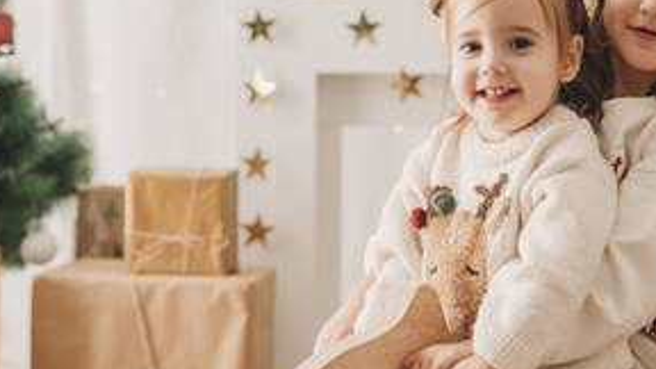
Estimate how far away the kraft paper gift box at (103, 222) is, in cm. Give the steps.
Edge pixels: (100, 184), (99, 259)
Actual span ≈ 18.9 cm
Span in the image = √((100 − 99)² + (259 − 184)²) = 75 px
Focal length ≈ 1040 px
Depth = focal length × actual span / span in the image = 1040 × 18.9 / 75 = 262.1 cm
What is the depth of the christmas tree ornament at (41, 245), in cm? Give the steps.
Edge pixels: (20, 247), (57, 247)
Actual span ≈ 8.9 cm
Span in the image = 57 − 20 = 37 px
Depth = focal length × actual span / span in the image = 1040 × 8.9 / 37 = 250.2 cm
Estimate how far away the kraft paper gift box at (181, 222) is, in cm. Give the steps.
Edge pixels: (124, 222), (238, 222)
Actual span ≈ 25.6 cm
Span in the image = 238 − 124 = 114 px
Depth = focal length × actual span / span in the image = 1040 × 25.6 / 114 = 233.5 cm
